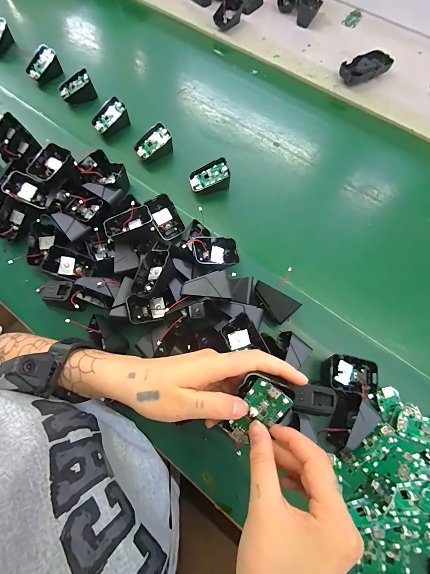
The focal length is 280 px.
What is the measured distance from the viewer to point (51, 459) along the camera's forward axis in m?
0.209

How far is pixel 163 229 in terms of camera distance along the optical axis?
45.0 centimetres

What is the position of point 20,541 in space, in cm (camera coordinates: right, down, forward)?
(-11.6, 15.1, 16.6)

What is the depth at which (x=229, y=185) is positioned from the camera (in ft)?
1.648

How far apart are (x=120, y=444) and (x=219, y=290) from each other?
8.25 inches

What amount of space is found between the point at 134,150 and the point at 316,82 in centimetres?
40.4

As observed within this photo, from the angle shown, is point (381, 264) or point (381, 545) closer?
point (381, 545)

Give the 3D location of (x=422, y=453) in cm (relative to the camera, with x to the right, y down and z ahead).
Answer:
(25.8, 20.7, 34.7)

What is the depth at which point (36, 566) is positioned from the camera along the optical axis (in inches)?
6.63

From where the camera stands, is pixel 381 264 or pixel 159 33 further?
pixel 159 33

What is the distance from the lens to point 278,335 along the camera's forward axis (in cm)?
40.7

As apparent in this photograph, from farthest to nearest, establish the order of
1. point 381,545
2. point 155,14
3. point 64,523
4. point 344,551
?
point 155,14 > point 381,545 > point 64,523 > point 344,551

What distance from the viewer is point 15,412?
0.216m

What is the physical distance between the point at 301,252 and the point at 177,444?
15.06 inches

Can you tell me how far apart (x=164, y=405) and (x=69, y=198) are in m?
0.404

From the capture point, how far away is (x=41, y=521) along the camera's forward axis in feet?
0.600

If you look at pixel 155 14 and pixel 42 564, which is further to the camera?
pixel 155 14

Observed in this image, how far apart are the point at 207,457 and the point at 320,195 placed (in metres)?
0.468

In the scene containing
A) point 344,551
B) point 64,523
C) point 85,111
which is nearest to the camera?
point 344,551

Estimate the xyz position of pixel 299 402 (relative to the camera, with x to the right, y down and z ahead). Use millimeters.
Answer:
(108, 148, 358)

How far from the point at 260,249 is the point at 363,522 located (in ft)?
1.319

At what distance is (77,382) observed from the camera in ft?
0.886

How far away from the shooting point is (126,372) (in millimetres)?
250
